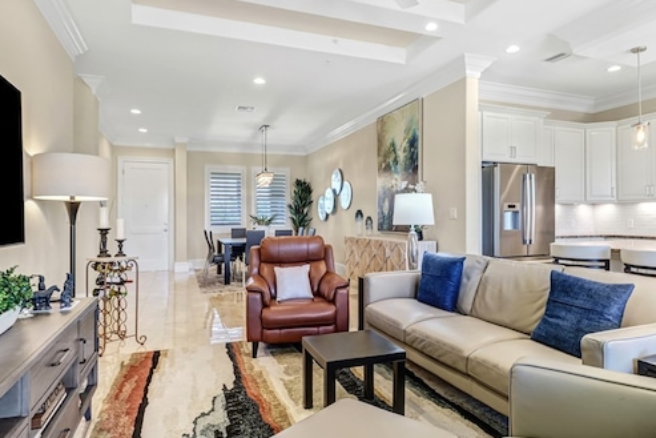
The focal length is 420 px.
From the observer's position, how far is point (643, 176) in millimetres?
5121

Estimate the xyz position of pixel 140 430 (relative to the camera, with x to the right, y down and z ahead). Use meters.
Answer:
(-1.01, 1.14, 2.23)

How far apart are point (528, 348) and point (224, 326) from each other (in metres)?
3.09

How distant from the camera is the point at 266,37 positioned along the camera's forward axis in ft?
13.4

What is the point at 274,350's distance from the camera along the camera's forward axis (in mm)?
3559

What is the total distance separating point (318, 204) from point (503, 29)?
5954mm

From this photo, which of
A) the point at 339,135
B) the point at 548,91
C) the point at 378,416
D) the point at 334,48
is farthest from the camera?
the point at 339,135

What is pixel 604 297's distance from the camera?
6.78 ft

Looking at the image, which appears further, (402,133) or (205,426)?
(402,133)

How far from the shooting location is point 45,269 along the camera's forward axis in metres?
3.33

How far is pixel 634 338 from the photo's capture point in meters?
1.71

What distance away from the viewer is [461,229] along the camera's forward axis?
4.59 m

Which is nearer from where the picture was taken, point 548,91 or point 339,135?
point 548,91

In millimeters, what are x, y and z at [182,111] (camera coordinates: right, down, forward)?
(-2307, -1712, 6826)

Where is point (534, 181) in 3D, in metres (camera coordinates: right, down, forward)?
(2.44, -0.44, 4.86)

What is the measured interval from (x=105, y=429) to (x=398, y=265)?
359 centimetres

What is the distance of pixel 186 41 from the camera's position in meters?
4.11

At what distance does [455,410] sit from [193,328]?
2.87 m

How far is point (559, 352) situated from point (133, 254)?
28.6ft

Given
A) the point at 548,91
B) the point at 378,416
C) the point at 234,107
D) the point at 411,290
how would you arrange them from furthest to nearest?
the point at 234,107 → the point at 548,91 → the point at 411,290 → the point at 378,416

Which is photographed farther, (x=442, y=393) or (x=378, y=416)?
(x=442, y=393)

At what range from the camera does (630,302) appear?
2.14 metres

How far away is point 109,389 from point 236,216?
280 inches
